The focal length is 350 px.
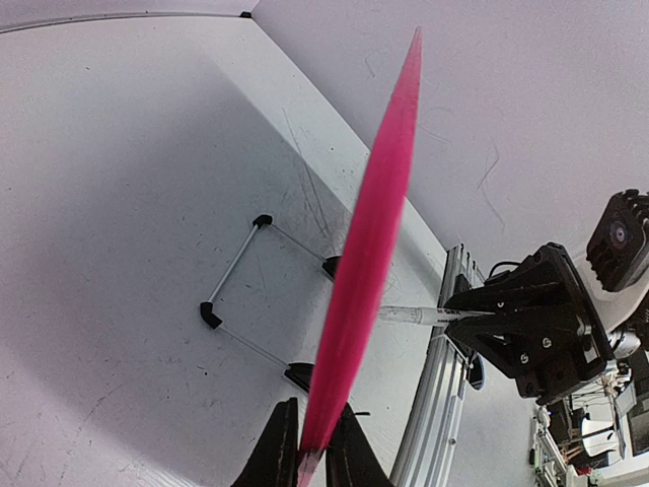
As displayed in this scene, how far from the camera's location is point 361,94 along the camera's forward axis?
0.700 meters

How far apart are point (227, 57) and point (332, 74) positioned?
26.6 cm

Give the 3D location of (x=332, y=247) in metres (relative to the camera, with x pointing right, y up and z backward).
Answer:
(0.022, -0.013, -0.470)

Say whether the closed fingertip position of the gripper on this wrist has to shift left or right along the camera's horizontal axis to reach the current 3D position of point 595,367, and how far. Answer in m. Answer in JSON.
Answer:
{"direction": "right", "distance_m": 0.171}

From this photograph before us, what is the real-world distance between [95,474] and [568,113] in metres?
0.856

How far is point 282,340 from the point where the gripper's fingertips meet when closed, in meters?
0.254

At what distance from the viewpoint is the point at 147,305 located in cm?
26.1

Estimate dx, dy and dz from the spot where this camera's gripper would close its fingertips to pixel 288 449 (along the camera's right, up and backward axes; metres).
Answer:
(-0.006, 0.004, 0.026)

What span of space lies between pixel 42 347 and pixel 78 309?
43mm

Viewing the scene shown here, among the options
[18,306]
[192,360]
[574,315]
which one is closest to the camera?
[574,315]

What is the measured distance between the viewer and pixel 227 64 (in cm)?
51.2

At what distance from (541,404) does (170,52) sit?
1.934ft

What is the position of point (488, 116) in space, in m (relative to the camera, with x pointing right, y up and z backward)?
(0.349, 0.245, -0.611)

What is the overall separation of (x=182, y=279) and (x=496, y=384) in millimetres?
674

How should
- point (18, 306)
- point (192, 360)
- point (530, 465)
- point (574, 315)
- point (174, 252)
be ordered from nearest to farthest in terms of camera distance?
1. point (574, 315)
2. point (18, 306)
3. point (192, 360)
4. point (174, 252)
5. point (530, 465)

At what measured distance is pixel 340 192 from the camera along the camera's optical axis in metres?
0.551

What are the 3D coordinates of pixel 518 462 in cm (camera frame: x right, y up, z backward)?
(44.8, -49.6, -55.8)

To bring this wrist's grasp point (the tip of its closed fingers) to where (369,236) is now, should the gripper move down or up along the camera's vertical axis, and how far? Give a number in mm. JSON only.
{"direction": "up", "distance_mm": 52}

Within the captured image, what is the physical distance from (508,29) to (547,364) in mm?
625

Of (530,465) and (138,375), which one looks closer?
(138,375)

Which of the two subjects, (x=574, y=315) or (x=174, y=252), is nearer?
(x=574, y=315)

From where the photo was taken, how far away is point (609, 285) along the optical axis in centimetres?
14.4

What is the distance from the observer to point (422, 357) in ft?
1.629

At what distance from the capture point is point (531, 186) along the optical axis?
0.633 meters

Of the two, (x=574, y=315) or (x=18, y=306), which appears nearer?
(x=574, y=315)

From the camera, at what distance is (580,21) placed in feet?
1.420

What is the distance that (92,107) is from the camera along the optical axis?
0.300 m
